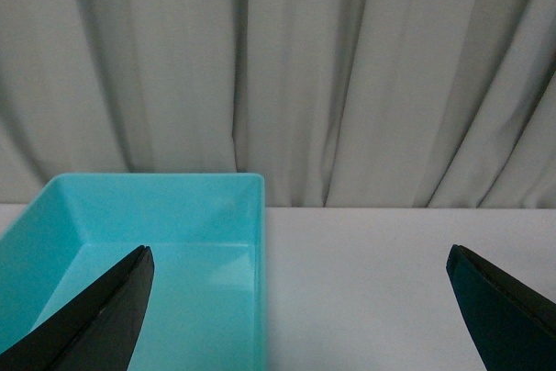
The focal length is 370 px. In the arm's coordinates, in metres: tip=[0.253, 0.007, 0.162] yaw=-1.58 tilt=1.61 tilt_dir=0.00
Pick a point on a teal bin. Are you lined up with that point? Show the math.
Teal bin: at (261, 250)
Going straight down, the gripper lands: below the image
Offset right in the image ≈ -0.008 m
Offset up in the image ≈ 0.177 m
Image right, in the arm's axes = (cos(yaw), sin(yaw)) = (cos(-1.58), sin(-1.58)) = (-0.009, -1.000)
Image up, in the arm's axes = (-sin(yaw), cos(yaw)) = (1.000, -0.009)
Move = offset right × image right + offset up × image up = -0.008 × (-0.009, -1.000) + 0.177 × (1.000, -0.009) = (0.177, 0.006) m
New position = tip + move = (0.253, 0.007) + (0.177, 0.006) = (0.430, 0.013) m
Length of the move = √(0.177² + 0.006²) = 0.177 m
Lined up (within 0.02 m)? 0.177 ≥ 0.02, so no
